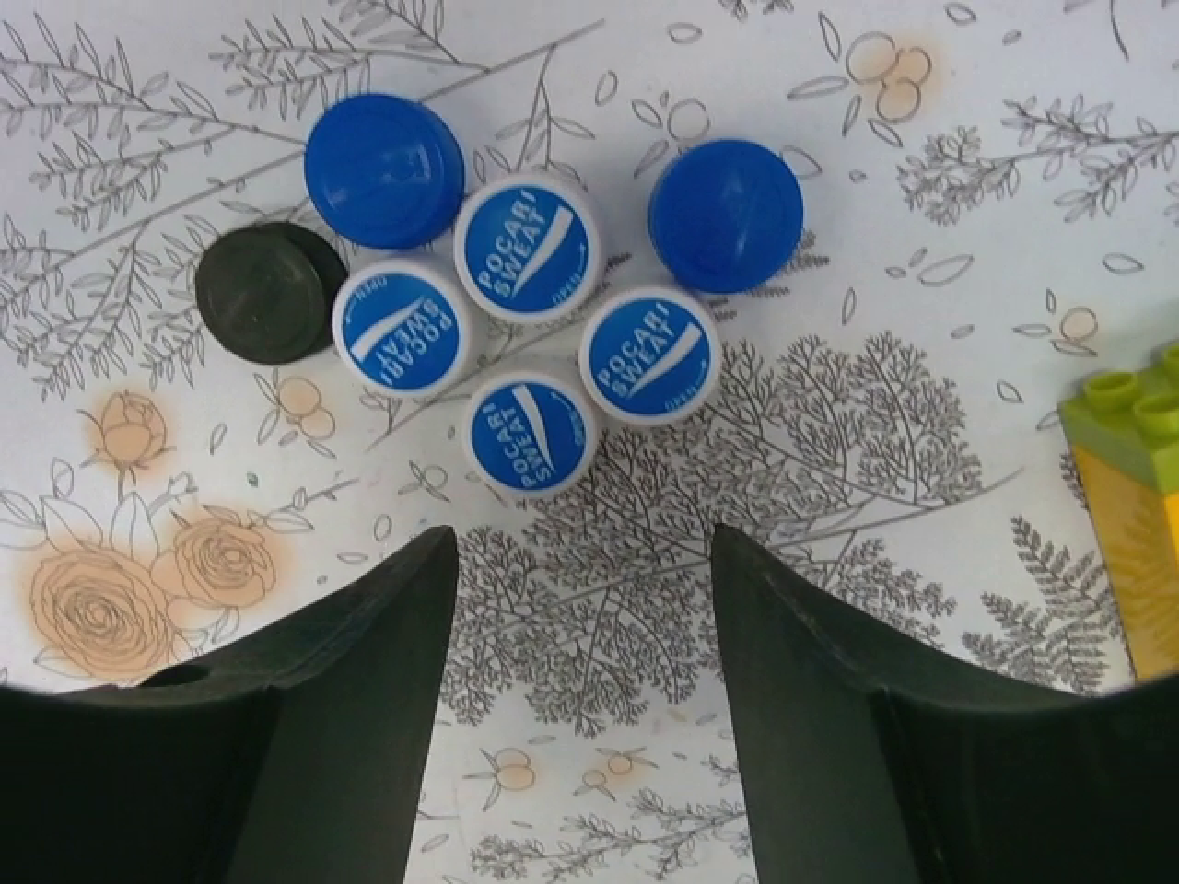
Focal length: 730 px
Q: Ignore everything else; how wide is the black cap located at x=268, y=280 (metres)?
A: 0.029
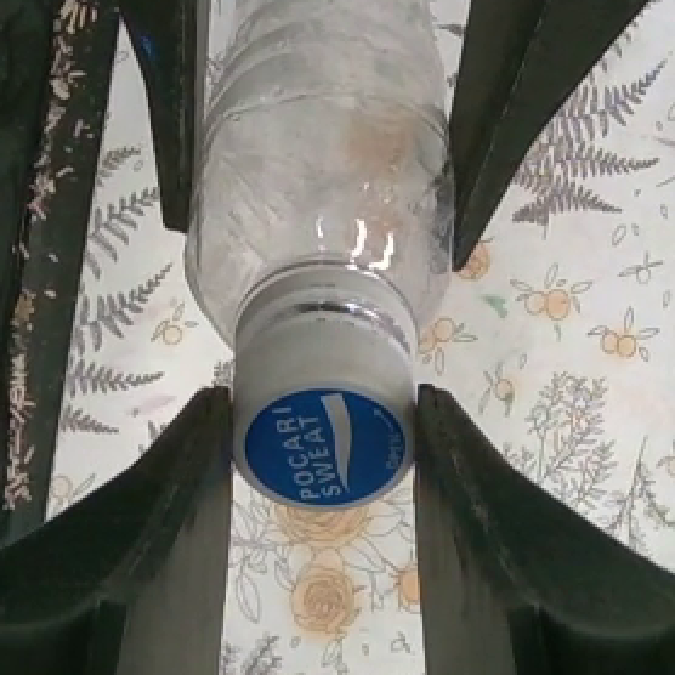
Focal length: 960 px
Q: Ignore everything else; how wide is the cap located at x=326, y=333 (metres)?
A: 0.028
